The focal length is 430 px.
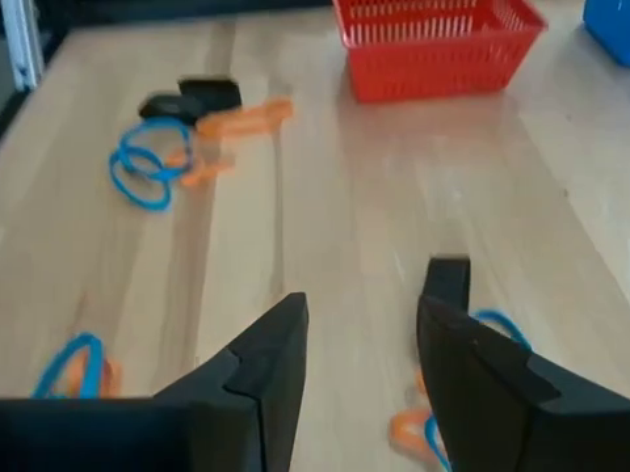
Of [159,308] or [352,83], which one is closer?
[159,308]

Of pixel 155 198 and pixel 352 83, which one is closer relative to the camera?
pixel 155 198

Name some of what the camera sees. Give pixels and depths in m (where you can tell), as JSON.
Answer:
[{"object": "blue band", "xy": [502, 329]}, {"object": "red basket", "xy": [433, 46], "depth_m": 0.312}]

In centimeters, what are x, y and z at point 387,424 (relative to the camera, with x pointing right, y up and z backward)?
(3.4, -8.7, -19.6)

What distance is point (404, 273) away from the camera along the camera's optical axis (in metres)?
0.248

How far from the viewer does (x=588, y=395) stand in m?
0.060

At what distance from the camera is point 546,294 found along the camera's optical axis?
233mm

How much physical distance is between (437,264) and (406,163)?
0.105m

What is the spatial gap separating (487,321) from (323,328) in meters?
0.087

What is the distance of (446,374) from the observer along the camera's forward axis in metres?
0.085

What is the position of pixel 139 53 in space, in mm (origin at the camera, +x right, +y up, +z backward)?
(-178, 187, -437)

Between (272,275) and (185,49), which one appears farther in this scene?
(185,49)

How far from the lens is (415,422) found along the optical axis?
195 mm

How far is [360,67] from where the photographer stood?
1.066ft

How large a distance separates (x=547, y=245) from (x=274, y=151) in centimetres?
19.8

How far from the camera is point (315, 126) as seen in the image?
0.341m

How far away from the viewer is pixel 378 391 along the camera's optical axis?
206 mm

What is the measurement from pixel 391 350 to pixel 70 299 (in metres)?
0.187
